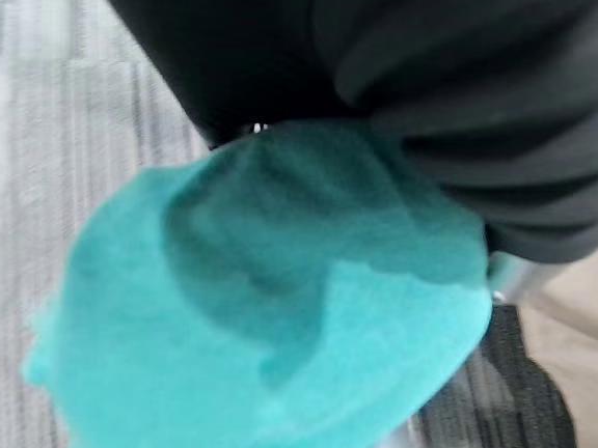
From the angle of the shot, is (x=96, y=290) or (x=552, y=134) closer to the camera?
(x=552, y=134)

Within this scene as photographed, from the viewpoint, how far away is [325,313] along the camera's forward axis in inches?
3.11

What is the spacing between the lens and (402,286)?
0.271 feet

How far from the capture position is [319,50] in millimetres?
66

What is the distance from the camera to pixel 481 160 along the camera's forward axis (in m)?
0.066

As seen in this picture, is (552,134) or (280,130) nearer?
(552,134)

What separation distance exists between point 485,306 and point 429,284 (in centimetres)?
2.1

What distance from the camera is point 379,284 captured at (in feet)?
0.267

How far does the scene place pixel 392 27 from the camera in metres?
0.055

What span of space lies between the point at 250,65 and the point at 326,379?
0.260 feet

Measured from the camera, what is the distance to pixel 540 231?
81mm

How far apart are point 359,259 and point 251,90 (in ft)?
0.164

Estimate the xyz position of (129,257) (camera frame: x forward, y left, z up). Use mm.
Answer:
(79, 41, -8)

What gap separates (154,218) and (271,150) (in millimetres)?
33

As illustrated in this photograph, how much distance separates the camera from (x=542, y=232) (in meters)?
0.081

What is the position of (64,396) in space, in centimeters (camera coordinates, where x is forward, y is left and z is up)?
(7.7, 5.6, -4.2)

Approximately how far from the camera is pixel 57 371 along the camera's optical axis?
3.14 inches

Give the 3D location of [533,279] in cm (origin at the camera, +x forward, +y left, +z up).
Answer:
(9.6, -7.5, -1.8)

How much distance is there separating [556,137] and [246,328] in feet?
0.259
